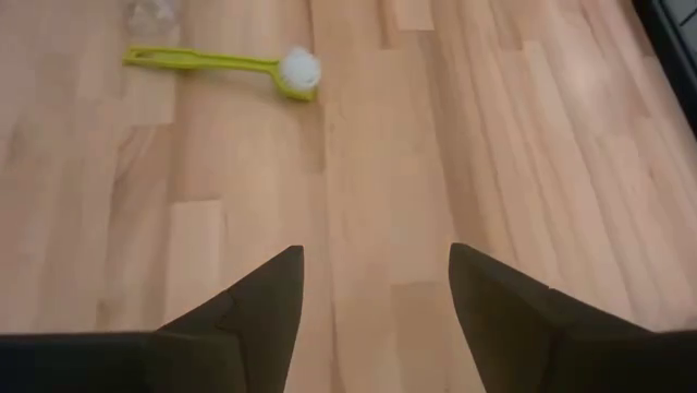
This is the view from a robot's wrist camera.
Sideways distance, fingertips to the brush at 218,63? Estimate: 133 mm to the left.
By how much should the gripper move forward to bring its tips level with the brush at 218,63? The brush at 218,63 is 267 mm ahead.
